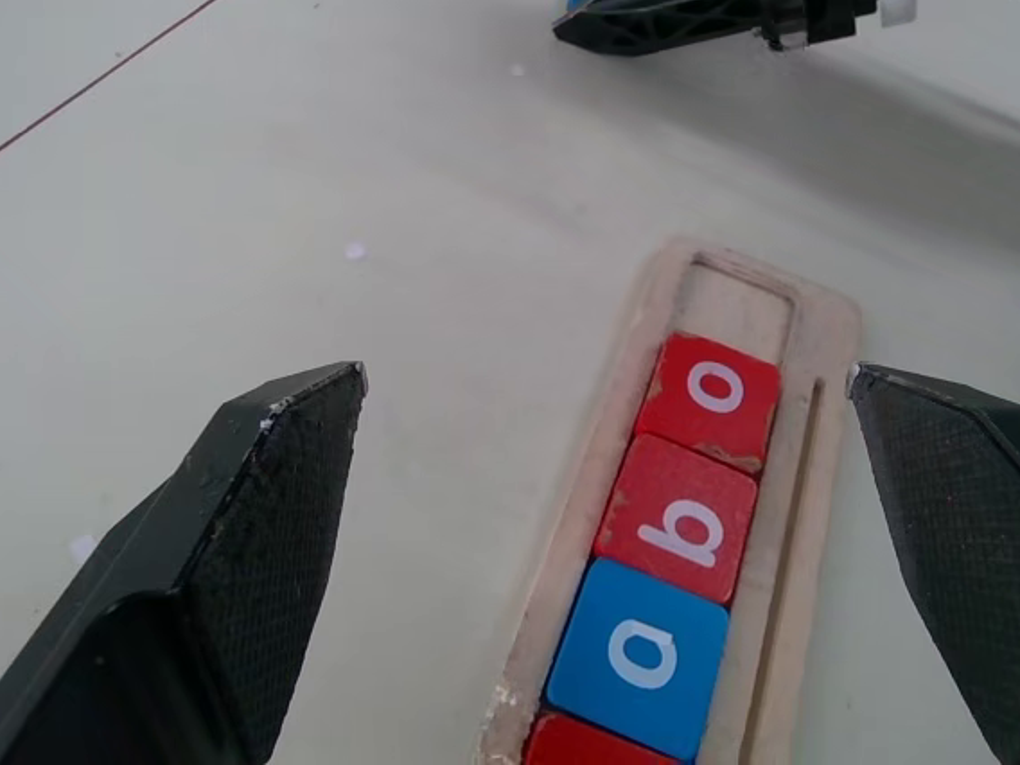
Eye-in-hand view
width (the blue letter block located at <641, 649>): 1.2 inches.
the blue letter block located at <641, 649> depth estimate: 5.5 inches.
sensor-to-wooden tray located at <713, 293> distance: 7.9 inches.
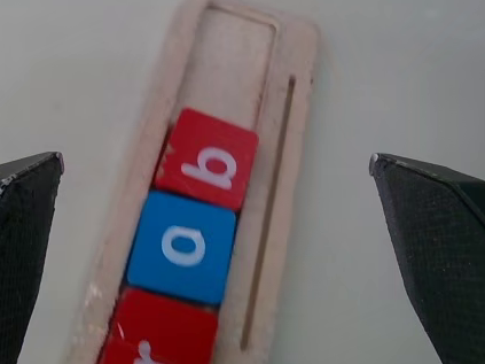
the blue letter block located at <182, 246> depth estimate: 5.6 inches.
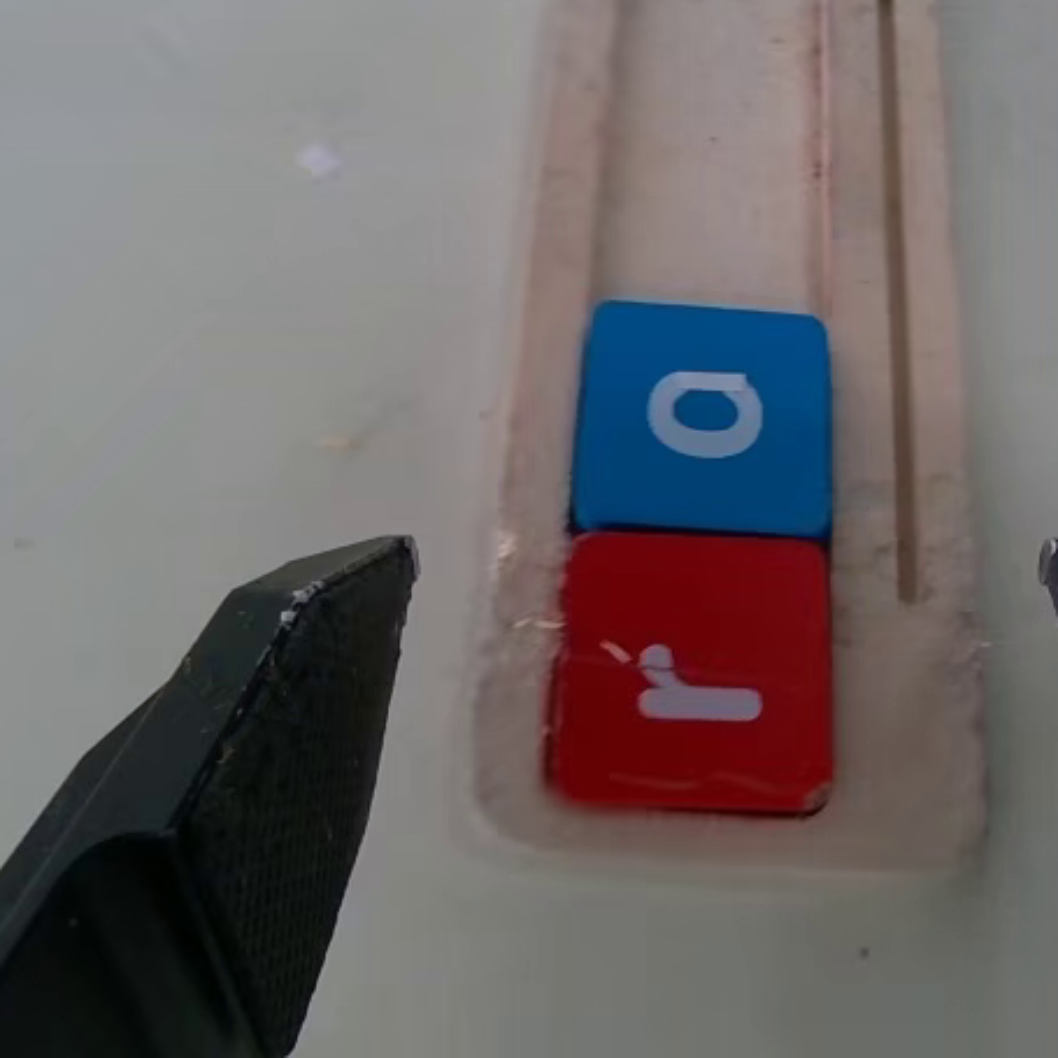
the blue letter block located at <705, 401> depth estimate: 4.6 inches.
